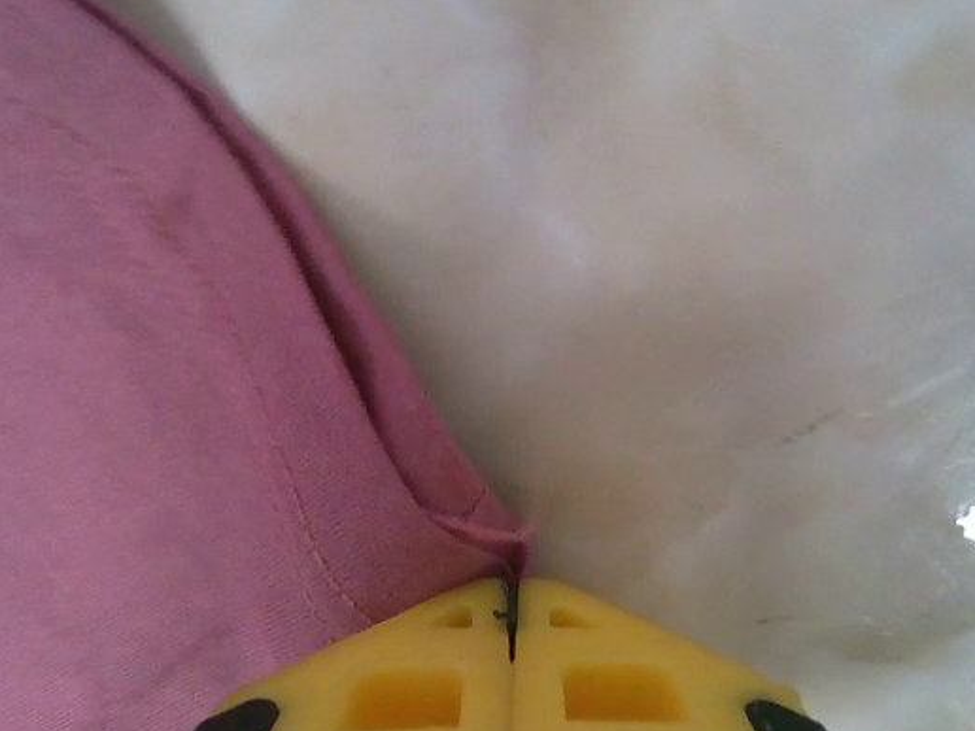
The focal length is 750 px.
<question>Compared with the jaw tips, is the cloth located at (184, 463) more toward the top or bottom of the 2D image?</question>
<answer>top</answer>
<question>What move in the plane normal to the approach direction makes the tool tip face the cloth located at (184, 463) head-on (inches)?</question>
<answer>left by 1.8 / up by 0.5</answer>
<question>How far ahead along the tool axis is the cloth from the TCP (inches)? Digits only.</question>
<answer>0.6</answer>
